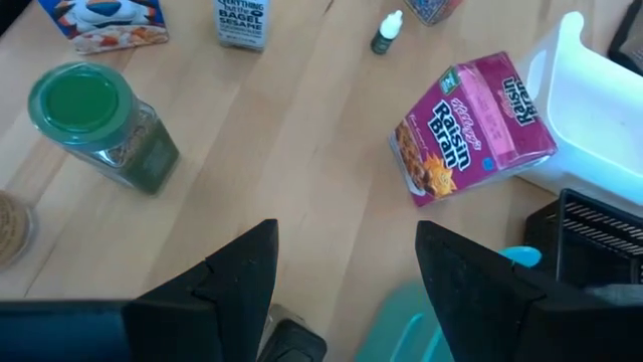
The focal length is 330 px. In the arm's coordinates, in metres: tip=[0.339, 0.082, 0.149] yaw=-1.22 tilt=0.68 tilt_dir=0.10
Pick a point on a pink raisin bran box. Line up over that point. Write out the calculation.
Pink raisin bran box: at (473, 123)
Going straight down, the gripper lands at: (293, 261)
Offset right in the picture ≈ 0.091 m
Offset up in the picture ≈ 0.074 m
Picture right, in the arm's axes = (cos(yaw), sin(yaw)) = (cos(-1.22), sin(-1.22)) = (0.344, -0.939)
Picture up, in the arm's axes = (-sin(yaw), cos(yaw)) = (0.939, 0.344)
Move = offset right × picture right + offset up × picture up = 0.091 × (0.344, -0.939) + 0.074 × (0.939, 0.344) = (0.101, -0.060) m
Target = tip + move = (0.339, 0.082) + (0.101, -0.060) = (0.440, 0.022) m
Distance to move = √(0.101² + (-0.060)²) = 0.117 m
Lined up already (within 0.02 m)? 0.117 ≥ 0.02, so no
